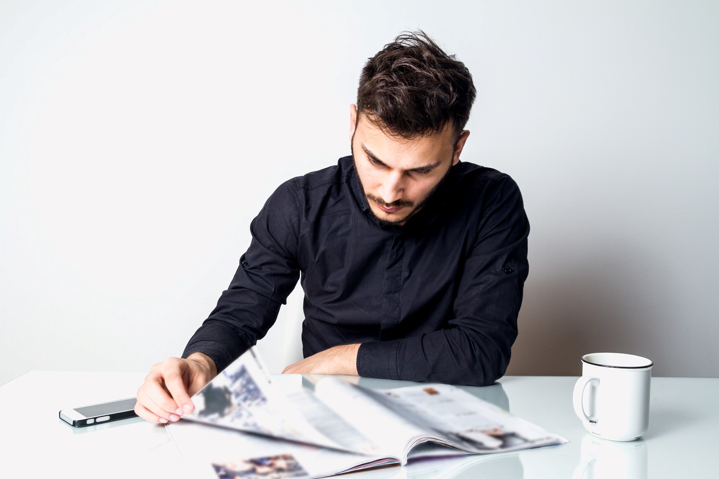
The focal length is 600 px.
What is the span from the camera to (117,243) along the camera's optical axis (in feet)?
7.57

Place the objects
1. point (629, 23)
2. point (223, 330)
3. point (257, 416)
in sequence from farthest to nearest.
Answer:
point (629, 23), point (223, 330), point (257, 416)

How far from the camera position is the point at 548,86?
2184mm

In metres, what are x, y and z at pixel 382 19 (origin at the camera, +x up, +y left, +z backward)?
(0.80, -0.08, -2.19)

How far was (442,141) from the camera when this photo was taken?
1.23 m

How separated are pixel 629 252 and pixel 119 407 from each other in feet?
6.34

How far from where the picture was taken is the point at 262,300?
1.40 metres

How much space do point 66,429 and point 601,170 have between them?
6.44 ft

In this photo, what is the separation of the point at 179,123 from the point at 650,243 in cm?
182

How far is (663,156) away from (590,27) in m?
0.54

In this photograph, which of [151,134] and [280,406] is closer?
[280,406]

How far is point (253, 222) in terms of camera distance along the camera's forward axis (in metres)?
1.50

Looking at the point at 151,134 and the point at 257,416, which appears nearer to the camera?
the point at 257,416

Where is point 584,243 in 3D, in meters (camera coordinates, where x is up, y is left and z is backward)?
(-0.02, -0.84, -2.23)

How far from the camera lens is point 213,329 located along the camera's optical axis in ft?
4.06

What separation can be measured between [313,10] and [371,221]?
44.5 inches

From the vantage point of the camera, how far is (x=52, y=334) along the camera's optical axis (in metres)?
2.37

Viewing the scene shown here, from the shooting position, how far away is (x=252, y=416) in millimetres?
833

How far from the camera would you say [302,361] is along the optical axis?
4.06 ft

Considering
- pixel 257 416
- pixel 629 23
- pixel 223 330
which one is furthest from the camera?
pixel 629 23

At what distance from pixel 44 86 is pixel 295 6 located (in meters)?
0.98

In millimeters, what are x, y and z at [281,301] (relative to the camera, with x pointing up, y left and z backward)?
(-148, 186, -1441)
